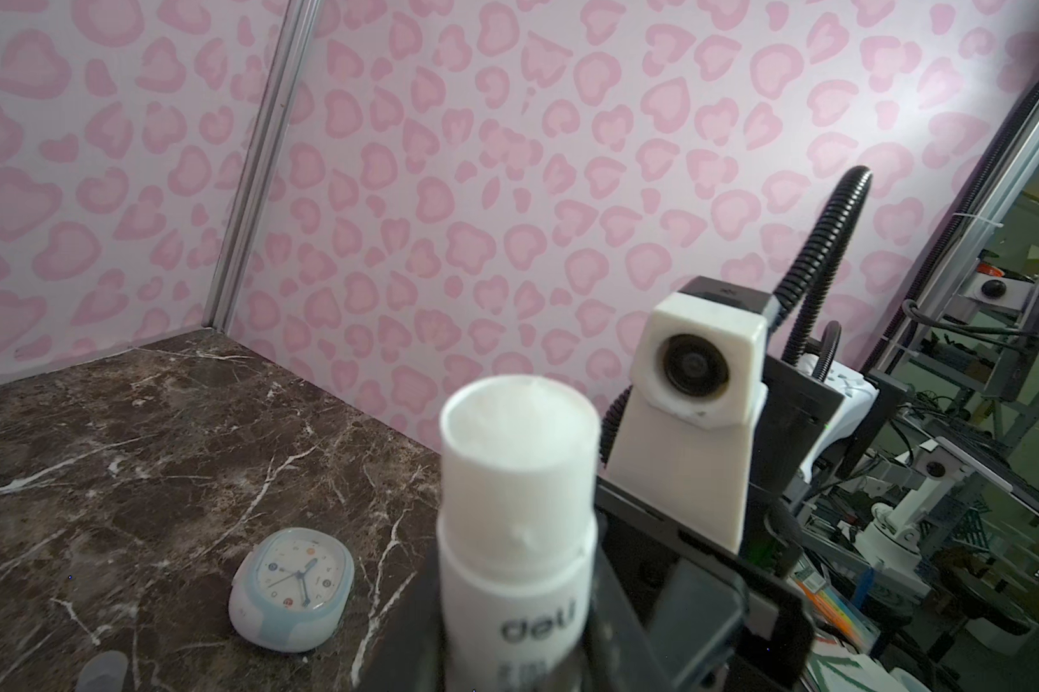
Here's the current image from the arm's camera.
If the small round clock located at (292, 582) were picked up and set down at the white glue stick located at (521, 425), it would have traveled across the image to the right.
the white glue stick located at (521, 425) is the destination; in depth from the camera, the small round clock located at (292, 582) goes closer
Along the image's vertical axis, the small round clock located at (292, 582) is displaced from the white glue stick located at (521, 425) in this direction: down.
